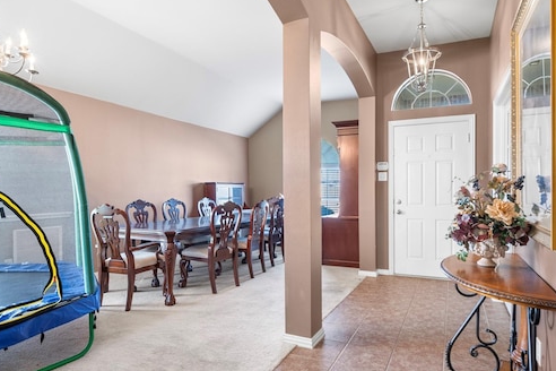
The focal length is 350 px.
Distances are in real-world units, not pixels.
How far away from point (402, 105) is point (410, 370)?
11.1 feet

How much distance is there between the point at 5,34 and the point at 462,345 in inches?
196

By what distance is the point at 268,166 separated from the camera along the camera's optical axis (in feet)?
26.7

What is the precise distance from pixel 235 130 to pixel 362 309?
17.6ft

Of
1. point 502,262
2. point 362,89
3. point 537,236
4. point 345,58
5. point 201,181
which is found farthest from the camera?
point 201,181

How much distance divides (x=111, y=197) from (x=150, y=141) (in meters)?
1.16

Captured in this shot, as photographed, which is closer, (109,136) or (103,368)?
(103,368)

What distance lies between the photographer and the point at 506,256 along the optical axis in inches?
89.6

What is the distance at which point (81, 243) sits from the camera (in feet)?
8.24

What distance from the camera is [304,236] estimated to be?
254cm

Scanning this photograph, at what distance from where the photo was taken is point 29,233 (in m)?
2.84

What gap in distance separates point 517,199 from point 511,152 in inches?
20.3

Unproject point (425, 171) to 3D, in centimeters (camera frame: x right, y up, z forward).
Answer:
(188, 18, 441)

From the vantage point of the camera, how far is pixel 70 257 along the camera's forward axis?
11.6 feet

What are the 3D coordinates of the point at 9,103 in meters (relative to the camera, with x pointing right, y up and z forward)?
(-1.65, 0.50, 2.25)

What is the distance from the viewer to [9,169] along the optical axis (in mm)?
2573

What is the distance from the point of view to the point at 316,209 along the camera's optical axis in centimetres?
266

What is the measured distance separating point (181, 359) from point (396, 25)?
384cm

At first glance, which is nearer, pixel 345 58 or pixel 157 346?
pixel 157 346

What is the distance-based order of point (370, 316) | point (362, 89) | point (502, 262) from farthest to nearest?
point (362, 89), point (370, 316), point (502, 262)

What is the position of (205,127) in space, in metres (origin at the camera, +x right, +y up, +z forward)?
(-1.43, 1.14, 7.03)

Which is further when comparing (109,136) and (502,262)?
(109,136)

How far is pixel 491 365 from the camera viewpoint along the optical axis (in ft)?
7.16
